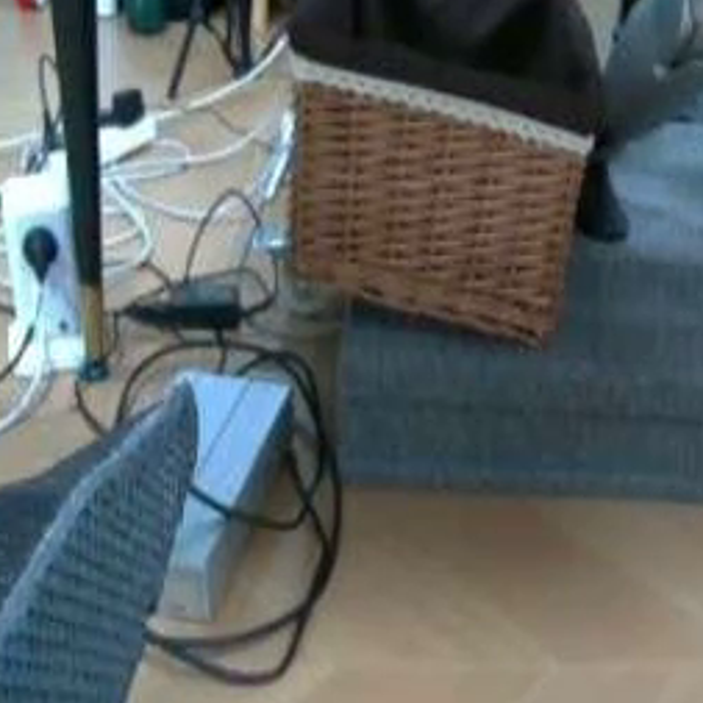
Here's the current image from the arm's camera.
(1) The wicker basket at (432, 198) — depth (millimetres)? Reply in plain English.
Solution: The wicker basket at (432, 198) sits 927 mm from the camera.
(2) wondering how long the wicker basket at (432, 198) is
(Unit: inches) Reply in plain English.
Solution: The span of the wicker basket at (432, 198) along its longest direction is 11.0 in.
